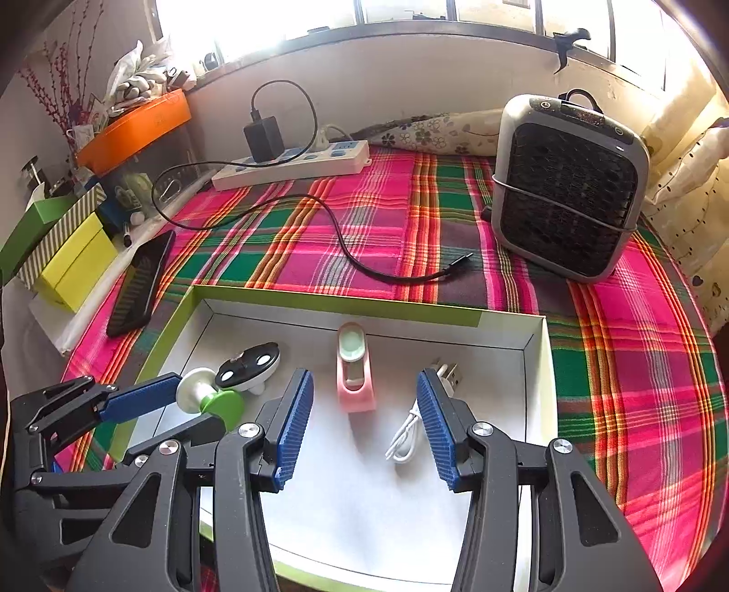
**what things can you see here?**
a heater, power strip, charger, phone, open box, small gadgets, checked cloth

**Is the floral cloth at <438, 130> less than 70 cm from the camera? Return a boolean.**
true

**please estimate depth for the white power strip at <292, 170>
Report lengths in cm.**
35.4 cm

**Say the depth of the grey fan heater at <567, 186>. Report lengths in cm.**
13.9 cm

**I want to know how far the white power strip at <292, 170> is from the black charger at <263, 136>. Report lengths in cm.**
7.5 cm

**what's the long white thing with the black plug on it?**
it's a power strip.

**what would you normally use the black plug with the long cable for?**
charging or powering a device

